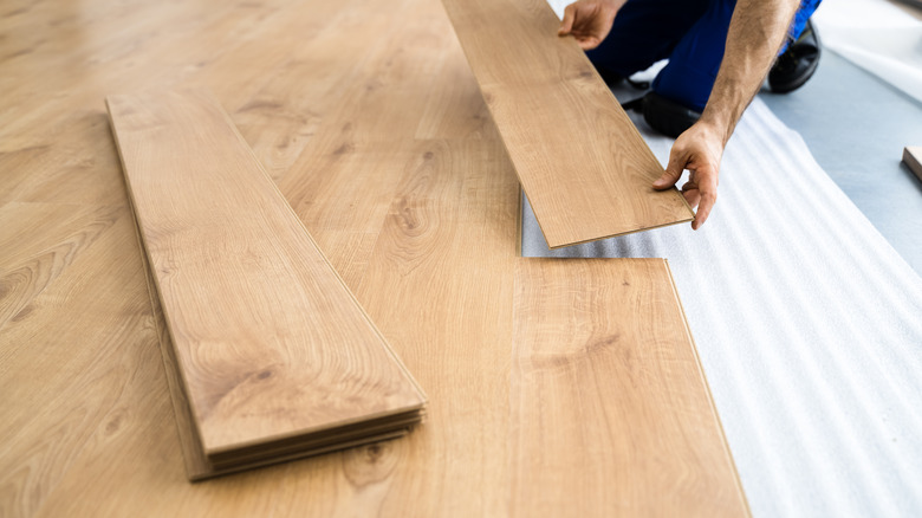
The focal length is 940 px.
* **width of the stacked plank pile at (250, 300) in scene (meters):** 0.25
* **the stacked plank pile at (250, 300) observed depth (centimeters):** 129
